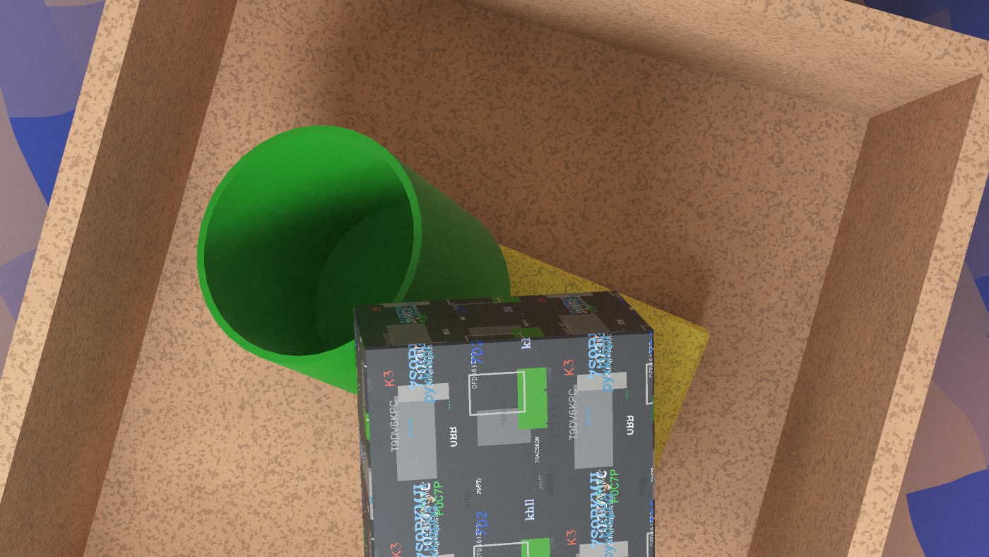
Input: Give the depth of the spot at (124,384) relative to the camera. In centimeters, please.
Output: 71.3
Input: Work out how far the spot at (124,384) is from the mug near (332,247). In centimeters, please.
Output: 10.6
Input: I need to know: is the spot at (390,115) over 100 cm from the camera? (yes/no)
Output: No
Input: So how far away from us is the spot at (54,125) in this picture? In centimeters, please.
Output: 72.9
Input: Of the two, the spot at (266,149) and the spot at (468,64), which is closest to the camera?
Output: spot at (266,149)
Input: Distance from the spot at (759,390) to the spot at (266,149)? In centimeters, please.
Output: 24.7
